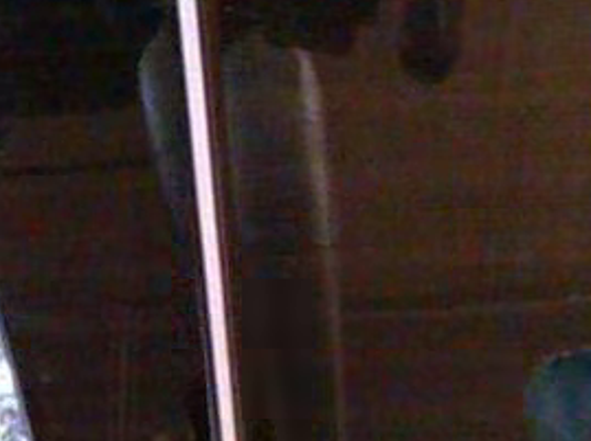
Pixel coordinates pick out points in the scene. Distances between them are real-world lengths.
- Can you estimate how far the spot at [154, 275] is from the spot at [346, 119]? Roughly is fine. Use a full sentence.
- The Euclidean distance from the spot at [346, 119] to the spot at [154, 275] measures 6 cm.
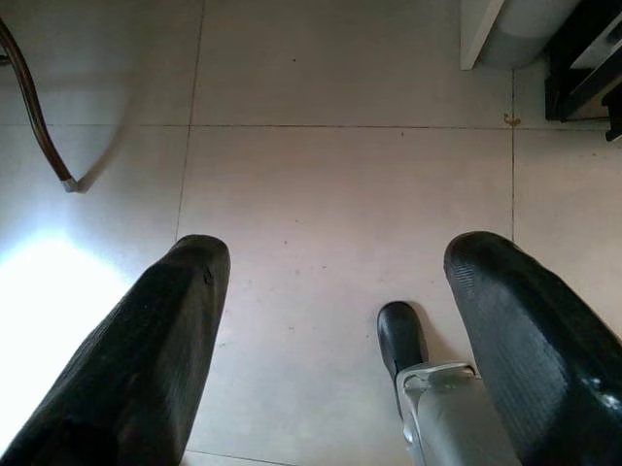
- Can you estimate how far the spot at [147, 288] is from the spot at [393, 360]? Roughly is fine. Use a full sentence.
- The Euclidean distance from the spot at [393, 360] to the spot at [147, 288] measures 54 cm.
